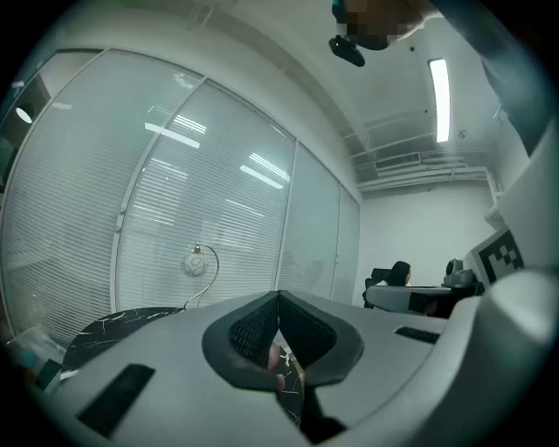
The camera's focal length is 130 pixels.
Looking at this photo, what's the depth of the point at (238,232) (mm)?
883

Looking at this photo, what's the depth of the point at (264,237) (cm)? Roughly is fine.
101

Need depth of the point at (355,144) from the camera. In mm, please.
2253

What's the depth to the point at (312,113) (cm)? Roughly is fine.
162

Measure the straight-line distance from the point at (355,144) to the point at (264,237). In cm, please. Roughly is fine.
270

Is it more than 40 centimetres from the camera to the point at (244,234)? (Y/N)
Y

